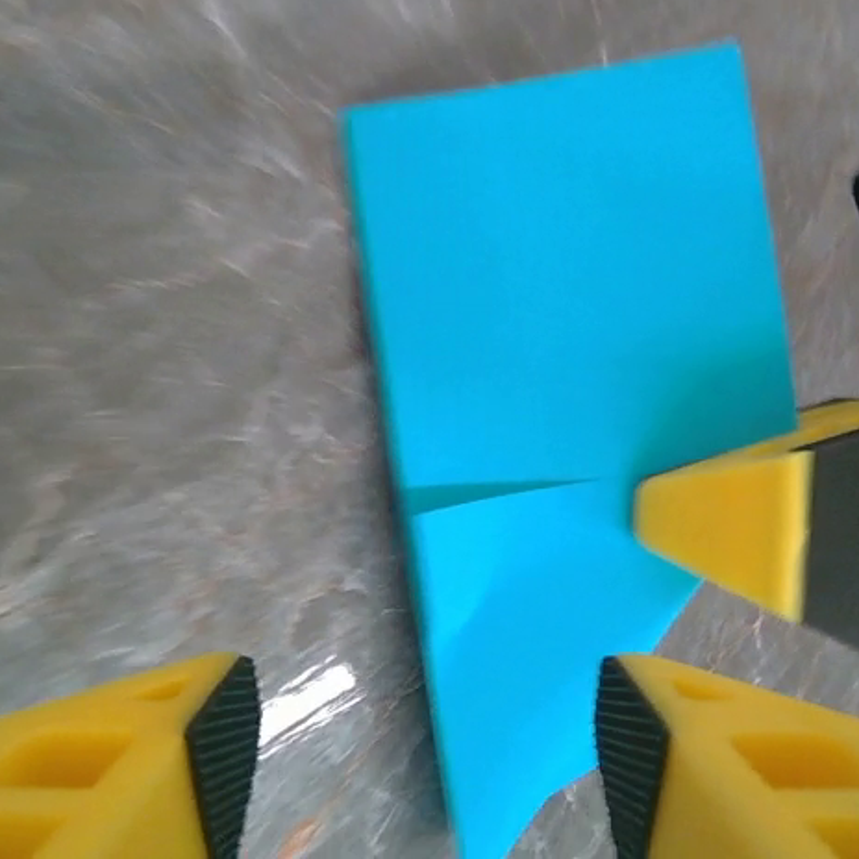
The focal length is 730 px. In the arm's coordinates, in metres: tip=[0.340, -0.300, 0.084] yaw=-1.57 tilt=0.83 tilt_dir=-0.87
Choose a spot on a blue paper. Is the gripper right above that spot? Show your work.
Blue paper: pixel (580, 339)
Going straight down, the gripper lands at: (200, 599)
Offset right in the image ≈ 0.080 m
Offset up in the image ≈ 0.056 m
Image right, in the arm's axes = (cos(yaw), sin(yaw)) = (cos(-1.57), sin(-1.57)) = (0.001, -1.000)
Image up, in the arm's axes = (-sin(yaw), cos(yaw)) = (1.000, 0.001)
Move = offset right × image right + offset up × image up = 0.080 × (0.001, -1.000) + 0.056 × (1.000, 0.001) = (0.056, -0.080) m
Goal = tip + move = (0.340, -0.300) + (0.056, -0.080) = (0.396, -0.380) m
Length of the move = √(0.056² + (-0.080)²) = 0.098 m
Lined up (within 0.02 m)? 0.098 ≥ 0.02, so no
